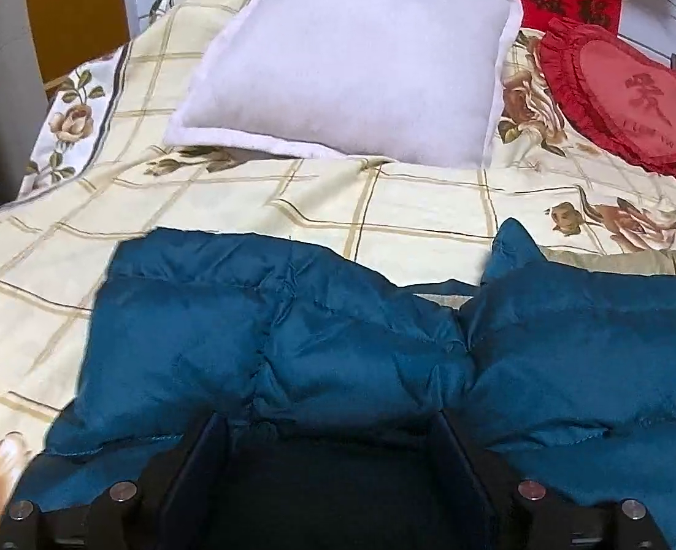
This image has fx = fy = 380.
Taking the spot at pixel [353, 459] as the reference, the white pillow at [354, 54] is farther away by 11 inches.
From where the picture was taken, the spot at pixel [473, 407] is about 5 inches away.
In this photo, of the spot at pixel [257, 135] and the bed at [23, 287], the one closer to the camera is the bed at [23, 287].
